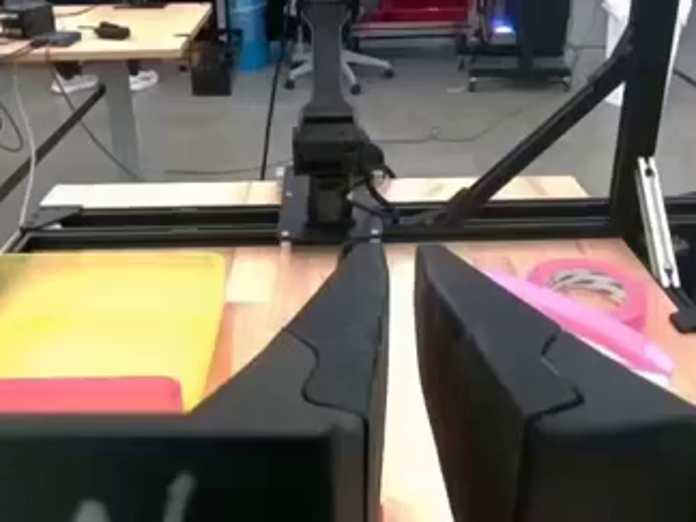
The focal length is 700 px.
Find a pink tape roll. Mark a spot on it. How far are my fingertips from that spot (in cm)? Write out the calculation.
Where the fingertips would meet: at (405, 280), depth ≈ 11.0 cm
Pink tape roll: at (566, 273), depth ≈ 76.4 cm
Forward = object depth - fingertip depth = 76.4 - 11.0 = 65.4 cm
Right of the fingertips ≈ 23.8 cm
Down from the fingertips ≈ 10.7 cm
Straight-line distance = √(forward² + right² + down²) = √(65.4² + 23.8² + 10.7²) = 70.4 cm
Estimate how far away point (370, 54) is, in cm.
445.0
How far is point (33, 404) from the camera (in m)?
0.520
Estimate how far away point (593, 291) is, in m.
0.741
